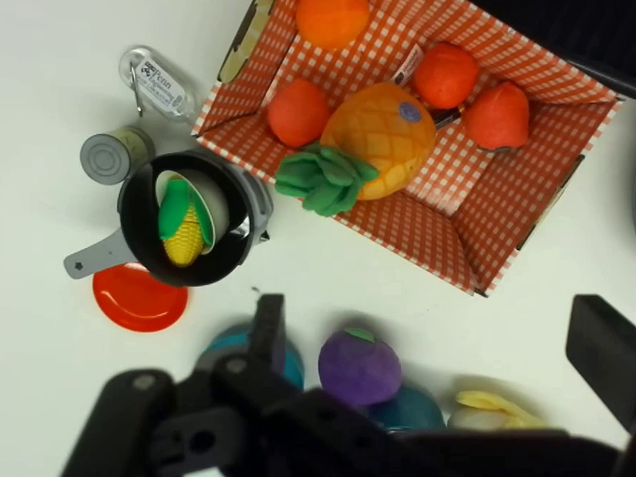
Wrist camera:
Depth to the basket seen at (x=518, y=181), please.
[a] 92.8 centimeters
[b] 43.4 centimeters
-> b
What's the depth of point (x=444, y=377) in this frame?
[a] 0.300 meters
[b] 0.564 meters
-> b
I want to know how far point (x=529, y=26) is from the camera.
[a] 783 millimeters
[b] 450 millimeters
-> b
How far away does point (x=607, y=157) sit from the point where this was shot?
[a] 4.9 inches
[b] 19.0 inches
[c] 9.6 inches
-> b
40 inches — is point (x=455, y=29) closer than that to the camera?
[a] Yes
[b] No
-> a
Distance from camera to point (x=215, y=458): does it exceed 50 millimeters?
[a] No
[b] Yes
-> b
